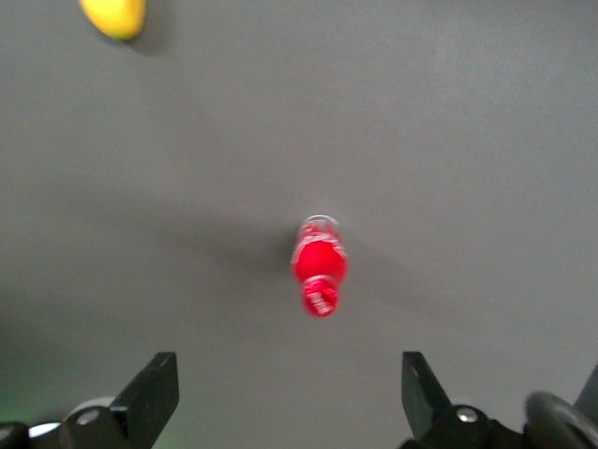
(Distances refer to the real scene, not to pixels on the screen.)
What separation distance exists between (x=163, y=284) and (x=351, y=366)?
264 millimetres

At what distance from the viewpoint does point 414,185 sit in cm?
44.1

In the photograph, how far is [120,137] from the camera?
436 millimetres

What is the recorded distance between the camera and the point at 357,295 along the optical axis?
0.48 metres

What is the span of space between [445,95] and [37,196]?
0.48m

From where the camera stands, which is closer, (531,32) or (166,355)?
(166,355)

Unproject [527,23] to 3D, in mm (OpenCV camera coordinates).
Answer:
(242, -213, 396)

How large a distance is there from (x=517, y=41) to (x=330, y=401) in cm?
49.2

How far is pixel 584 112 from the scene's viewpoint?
0.42 m

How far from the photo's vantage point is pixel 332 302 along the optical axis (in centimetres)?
28.4

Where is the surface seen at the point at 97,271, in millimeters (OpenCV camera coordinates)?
(-249, 58, 476)

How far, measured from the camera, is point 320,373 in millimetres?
504

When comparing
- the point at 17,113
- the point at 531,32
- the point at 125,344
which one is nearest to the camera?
the point at 531,32

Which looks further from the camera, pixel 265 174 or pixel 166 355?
pixel 265 174

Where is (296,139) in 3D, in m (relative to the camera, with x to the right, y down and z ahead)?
(-0.003, -0.096, 0.431)

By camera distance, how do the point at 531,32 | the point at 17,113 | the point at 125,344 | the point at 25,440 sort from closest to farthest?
the point at 25,440
the point at 531,32
the point at 17,113
the point at 125,344

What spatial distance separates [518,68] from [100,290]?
55.5 cm

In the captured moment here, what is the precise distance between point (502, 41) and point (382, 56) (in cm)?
12.9

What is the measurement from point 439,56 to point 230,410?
51.4cm

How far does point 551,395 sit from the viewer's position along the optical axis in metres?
0.48

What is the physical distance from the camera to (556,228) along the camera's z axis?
1.473 feet

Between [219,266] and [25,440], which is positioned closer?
[25,440]

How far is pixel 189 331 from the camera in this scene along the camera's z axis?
1.618 ft
